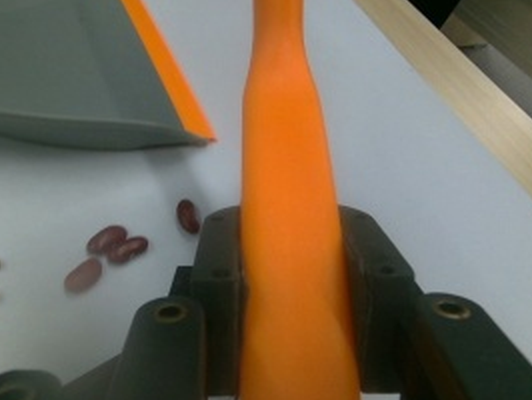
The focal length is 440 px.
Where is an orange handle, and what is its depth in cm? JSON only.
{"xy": [299, 389], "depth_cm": 7.4}
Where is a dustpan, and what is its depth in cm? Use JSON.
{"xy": [31, 55], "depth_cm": 22.2}
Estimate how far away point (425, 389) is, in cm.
6.6
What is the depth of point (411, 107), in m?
0.265
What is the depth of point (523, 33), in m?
1.228
